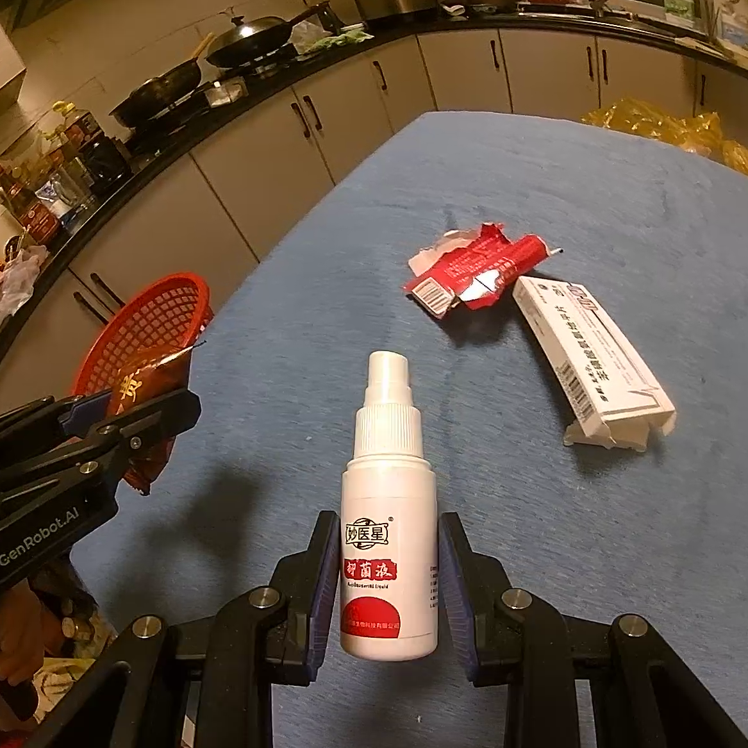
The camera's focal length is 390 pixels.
- If you set aside whichever of the spray bottle at <390, 500> and the torn red wrapper is farther from the camera, is the spray bottle at <390, 500> what remains? Format: JSON
- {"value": "yes"}
- In a depth visualization where nearer surfaces are drawn brighter, which would appear brighter, the spray bottle at <390, 500> or the torn red wrapper? Format: JSON
- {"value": "the spray bottle"}
- A caption banner slides in from one edge of the photo. From which edge, bottom or top, must it come to cover the torn red wrapper before the spray bottle at <390, 500>? Format: JSON
- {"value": "top"}
